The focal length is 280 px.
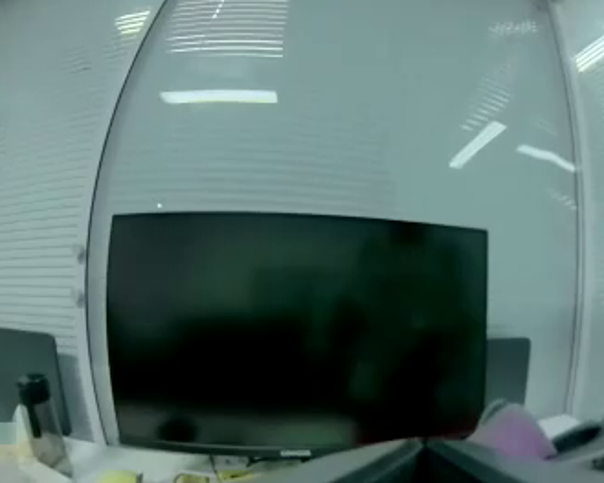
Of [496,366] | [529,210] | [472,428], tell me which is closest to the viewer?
[472,428]

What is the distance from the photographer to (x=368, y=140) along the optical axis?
2.070 feet

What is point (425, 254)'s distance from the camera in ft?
1.332

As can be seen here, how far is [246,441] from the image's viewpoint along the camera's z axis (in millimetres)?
380

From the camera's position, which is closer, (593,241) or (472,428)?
(472,428)

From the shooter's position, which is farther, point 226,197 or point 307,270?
point 226,197

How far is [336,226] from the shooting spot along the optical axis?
1.416 feet

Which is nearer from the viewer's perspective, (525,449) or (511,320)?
(525,449)

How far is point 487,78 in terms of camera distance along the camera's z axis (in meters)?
0.651

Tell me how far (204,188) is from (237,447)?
0.501 meters

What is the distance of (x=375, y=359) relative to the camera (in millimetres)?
382

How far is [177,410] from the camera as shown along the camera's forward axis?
405mm

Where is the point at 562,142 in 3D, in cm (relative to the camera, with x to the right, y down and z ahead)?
(74.8, -36.5, 60.8)

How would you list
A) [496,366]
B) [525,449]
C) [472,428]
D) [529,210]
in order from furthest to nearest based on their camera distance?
1. [529,210]
2. [496,366]
3. [472,428]
4. [525,449]

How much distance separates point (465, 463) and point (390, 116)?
27.81 inches

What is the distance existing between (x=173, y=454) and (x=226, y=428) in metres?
0.272

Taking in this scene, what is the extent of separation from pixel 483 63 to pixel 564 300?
2.455 feet

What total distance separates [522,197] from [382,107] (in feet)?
1.410

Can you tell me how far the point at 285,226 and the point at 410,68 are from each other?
22.07 inches

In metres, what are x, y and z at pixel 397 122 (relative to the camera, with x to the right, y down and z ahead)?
(0.207, -0.293, 0.635)

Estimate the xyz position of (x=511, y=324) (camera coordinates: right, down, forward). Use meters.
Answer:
(0.511, 0.194, 0.534)

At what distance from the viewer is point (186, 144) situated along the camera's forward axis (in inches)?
25.91

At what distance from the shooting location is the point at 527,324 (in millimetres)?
529
